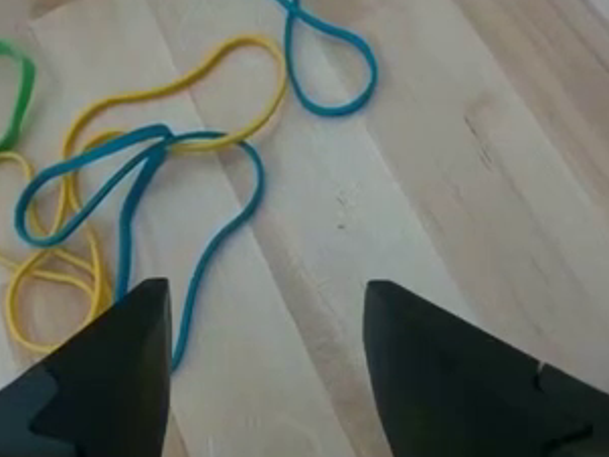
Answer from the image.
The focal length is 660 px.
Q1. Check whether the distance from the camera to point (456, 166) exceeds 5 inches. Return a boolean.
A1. True

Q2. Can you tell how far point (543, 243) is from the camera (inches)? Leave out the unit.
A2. 7.6

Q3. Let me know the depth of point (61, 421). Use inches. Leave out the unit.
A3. 2.4

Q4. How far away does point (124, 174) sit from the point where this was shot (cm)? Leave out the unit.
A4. 20.7

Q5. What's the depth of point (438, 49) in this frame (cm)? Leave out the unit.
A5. 21.1

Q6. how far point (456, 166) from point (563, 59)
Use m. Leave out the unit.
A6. 0.046

